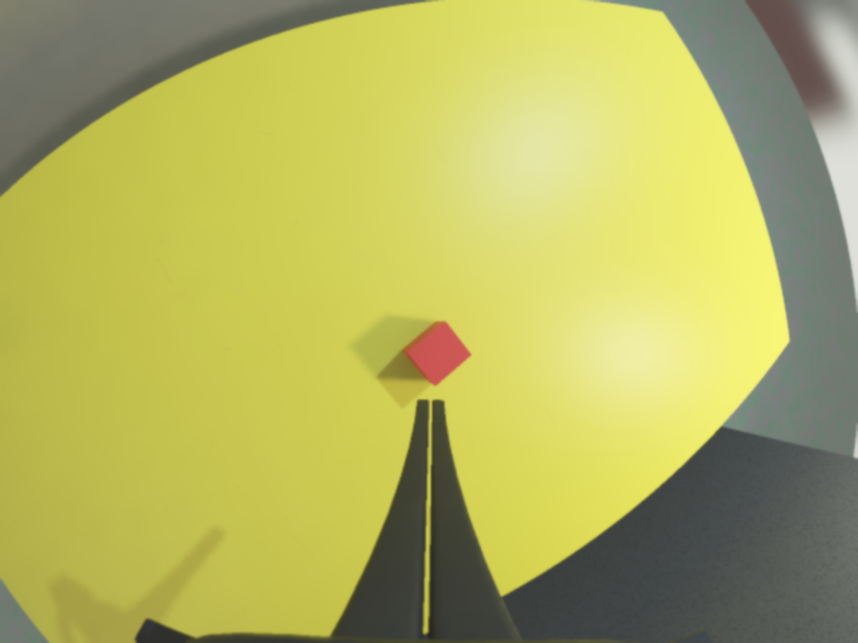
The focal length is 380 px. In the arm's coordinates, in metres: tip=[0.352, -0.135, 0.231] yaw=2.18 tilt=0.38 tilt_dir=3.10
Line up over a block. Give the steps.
Block: at (437, 352)
Spot straight below the gripper: (381, 360)
Offset right in the picture ≈ 0.038 m
Offset up in the picture ≈ 0.009 m
Picture right, in the arm's axes = (cos(yaw), sin(yaw)) = (cos(2.18), sin(2.18)) = (-0.572, 0.820)
Picture up, in the arm's axes = (-sin(yaw), cos(yaw)) = (-0.820, -0.572)
Move = offset right × picture right + offset up × picture up = 0.038 × (-0.572, 0.820) + 0.009 × (-0.820, -0.572) = (-0.029, 0.026) m
Goal = tip + move = (0.352, -0.135) + (-0.029, 0.026) = (0.323, -0.109) m
Length of the move = √((-0.029)² + 0.026²) = 0.039 m
Already lined up (within 0.02 m)? 0.039 ≥ 0.02, so no
